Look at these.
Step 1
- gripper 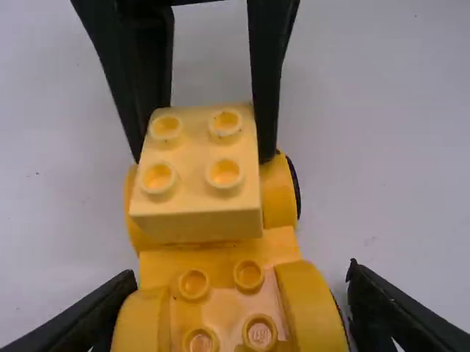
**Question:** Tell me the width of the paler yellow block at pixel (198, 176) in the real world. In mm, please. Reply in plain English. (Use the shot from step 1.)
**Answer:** The paler yellow block at pixel (198, 176) is approximately 31 millimeters in width.

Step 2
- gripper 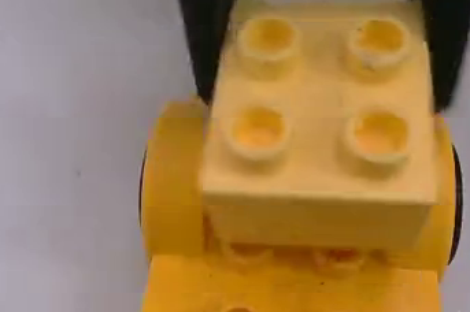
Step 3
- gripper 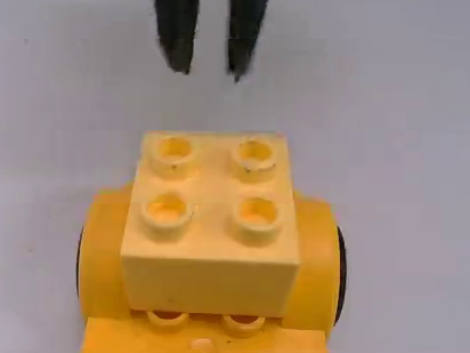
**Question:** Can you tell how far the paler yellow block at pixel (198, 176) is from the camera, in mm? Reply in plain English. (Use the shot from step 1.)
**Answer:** Along the camera's viewing axis, the paler yellow block at pixel (198, 176) is 74 millimeters out.

